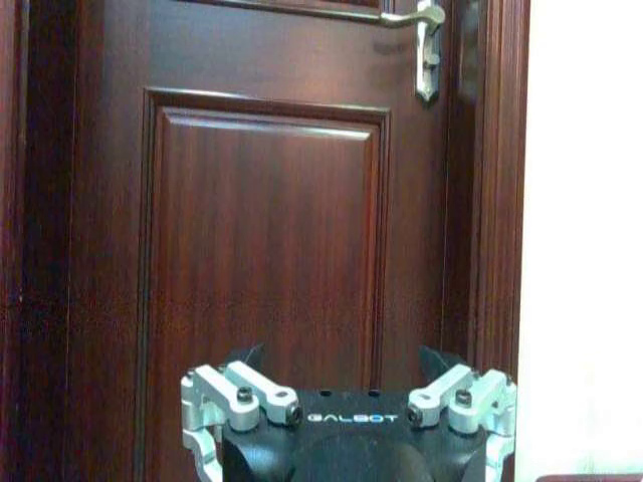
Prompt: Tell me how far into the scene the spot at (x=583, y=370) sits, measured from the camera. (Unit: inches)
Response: roughly 21 inches

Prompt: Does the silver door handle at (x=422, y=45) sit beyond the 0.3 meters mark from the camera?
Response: yes

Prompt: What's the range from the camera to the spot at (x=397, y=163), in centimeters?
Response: roughly 62 centimeters

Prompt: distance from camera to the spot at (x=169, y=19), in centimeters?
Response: roughly 58 centimeters

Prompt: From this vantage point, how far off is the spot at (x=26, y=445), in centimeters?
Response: roughly 49 centimeters

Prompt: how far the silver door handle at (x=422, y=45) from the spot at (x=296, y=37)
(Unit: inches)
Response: roughly 9 inches

